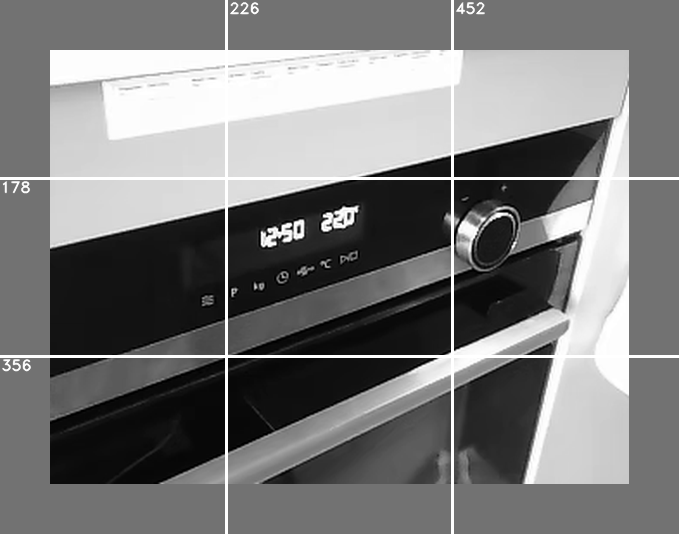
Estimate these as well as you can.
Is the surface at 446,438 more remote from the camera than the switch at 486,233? yes
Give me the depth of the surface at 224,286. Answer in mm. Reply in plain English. In camera coordinates, the surface at 224,286 has a depth of 438 mm.
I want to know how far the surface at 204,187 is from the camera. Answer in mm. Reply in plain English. The surface at 204,187 has a depth from the camera of 398 mm.
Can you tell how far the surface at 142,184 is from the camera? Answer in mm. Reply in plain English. As far as I can tell, the surface at 142,184 is 380 mm from the camera.
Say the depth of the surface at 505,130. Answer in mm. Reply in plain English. The z-distance from the camera to the surface at 505,130 is 500 mm.
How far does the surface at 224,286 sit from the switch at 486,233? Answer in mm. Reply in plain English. From the switch at 486,233 to the surface at 224,286 it is 190 mm.
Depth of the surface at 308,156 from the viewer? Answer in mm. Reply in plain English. From where the picture was taken, the surface at 308,156 is about 424 mm away.
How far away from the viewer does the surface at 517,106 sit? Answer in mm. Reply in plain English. From the viewpoint of this photo, the surface at 517,106 is 494 mm away.
